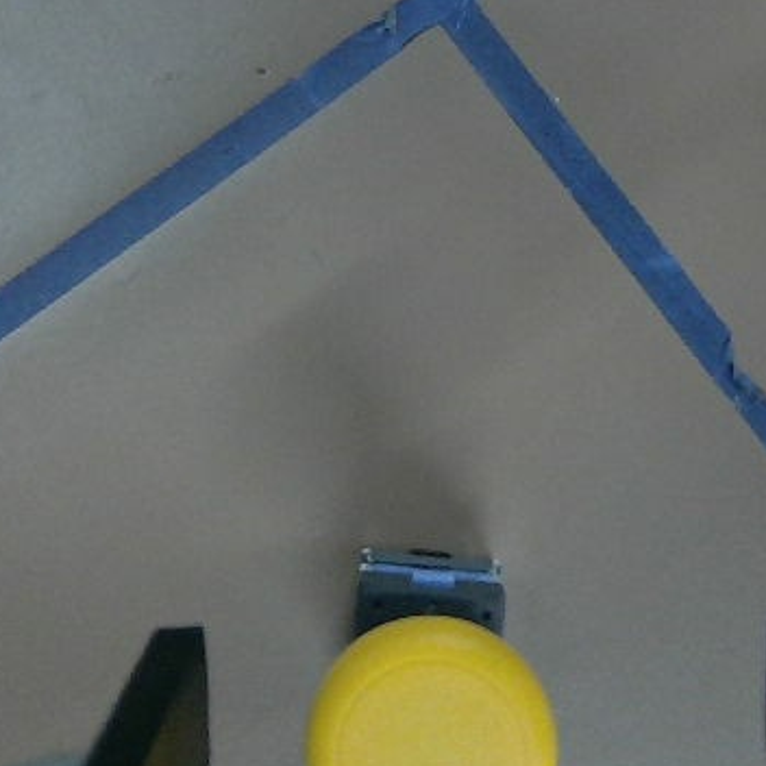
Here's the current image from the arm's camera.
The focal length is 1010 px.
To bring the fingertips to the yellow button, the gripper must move 0.8 cm to the left, 0.3 cm down and 1.1 cm back.
